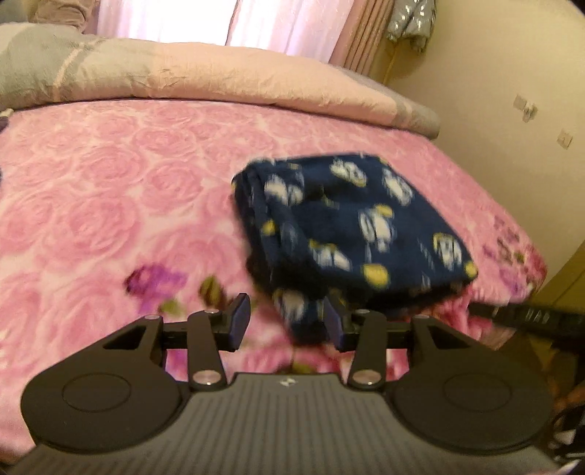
Could you figure out which of the point at column 128, row 258 and the point at column 415, row 232 is farther away?
Answer:
the point at column 415, row 232
Could you work out the distance between the point at column 64, row 310 and the point at column 415, row 232?
Answer:
394 millimetres
Let me know how far beyond the point at column 64, row 310 the point at column 500, row 98 sits along the viewing direction.
Answer:
1033 millimetres
I'm wondering how far the point at column 514, row 224 is from the point at column 500, row 98.
Answer:
1200 millimetres
How far does the point at column 514, row 224 lie from the point of view of this shot?
Answer:
690 millimetres
At what distance from the camera does the point at column 250, row 353 appear?
Answer:
221 millimetres
Could you tell me how far apart the point at column 148, row 300 and the point at column 250, row 353 really are?
Answer:
108 millimetres
Estimate the camera's range to the point at column 148, row 300.
Answer:
229 millimetres
